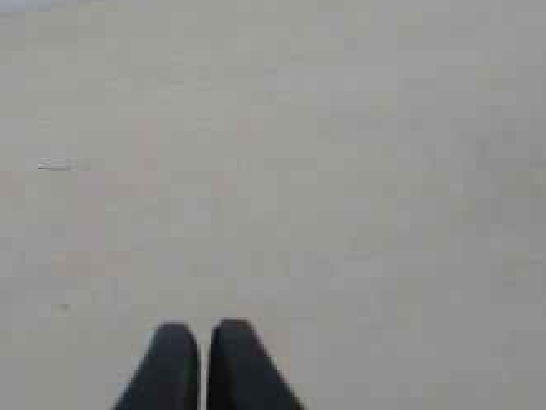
Prompt: Is it the spot at x=168, y=397 or the spot at x=264, y=110 that's farther from the camera?
Response: spot at x=264, y=110

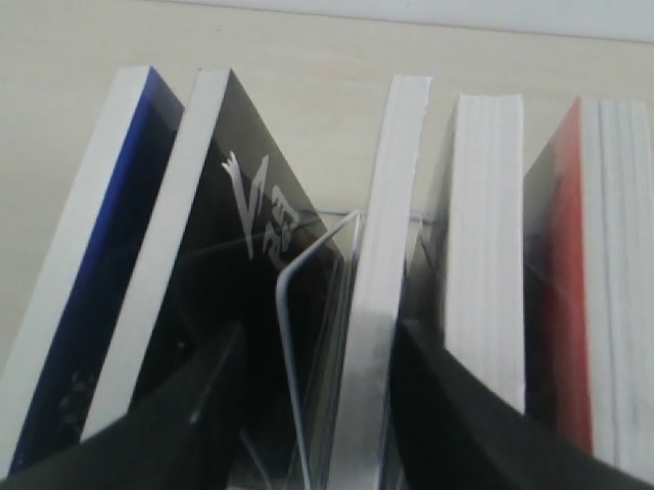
Prompt: Is it the spot at x=392, y=106 or the spot at x=61, y=17 that's farther from the camera?
Response: spot at x=61, y=17

